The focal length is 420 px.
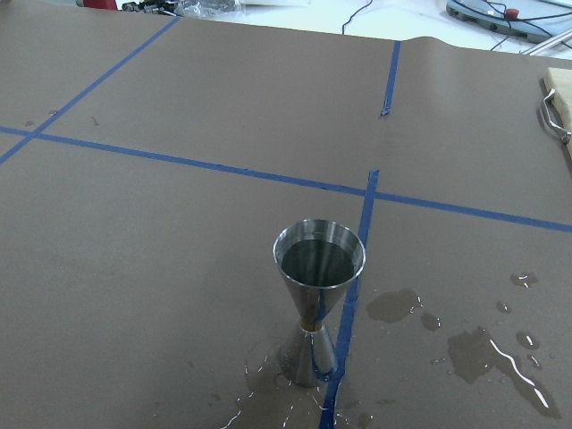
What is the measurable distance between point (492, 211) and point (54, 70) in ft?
2.046

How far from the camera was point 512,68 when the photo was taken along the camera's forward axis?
629mm

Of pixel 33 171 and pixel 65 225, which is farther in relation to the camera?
pixel 33 171

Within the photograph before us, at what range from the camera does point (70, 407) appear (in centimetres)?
27.0

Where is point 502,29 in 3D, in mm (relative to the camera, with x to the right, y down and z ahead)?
(508, -442, 973)

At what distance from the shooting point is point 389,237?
38.1 centimetres

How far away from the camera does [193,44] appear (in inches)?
26.99

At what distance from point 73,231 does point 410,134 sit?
38.2 cm

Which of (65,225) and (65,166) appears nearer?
(65,225)

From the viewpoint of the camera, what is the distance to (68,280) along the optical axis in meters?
0.345

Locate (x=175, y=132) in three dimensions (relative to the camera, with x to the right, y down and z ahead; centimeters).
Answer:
(-13.4, -10.2, 50.2)

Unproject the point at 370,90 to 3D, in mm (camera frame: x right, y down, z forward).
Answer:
(117, -175, 578)

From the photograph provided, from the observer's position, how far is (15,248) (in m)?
0.369

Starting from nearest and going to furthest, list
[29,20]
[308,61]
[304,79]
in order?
[304,79]
[308,61]
[29,20]

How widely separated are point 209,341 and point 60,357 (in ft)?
0.346

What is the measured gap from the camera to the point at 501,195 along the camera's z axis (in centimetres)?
42.3

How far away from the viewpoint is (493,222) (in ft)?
1.295

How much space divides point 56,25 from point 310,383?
0.779 m

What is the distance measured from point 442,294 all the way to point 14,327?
13.10 inches

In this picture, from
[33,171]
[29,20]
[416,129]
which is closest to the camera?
[33,171]

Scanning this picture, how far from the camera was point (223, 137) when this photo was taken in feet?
1.622

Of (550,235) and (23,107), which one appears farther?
(23,107)

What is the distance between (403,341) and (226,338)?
13.0cm
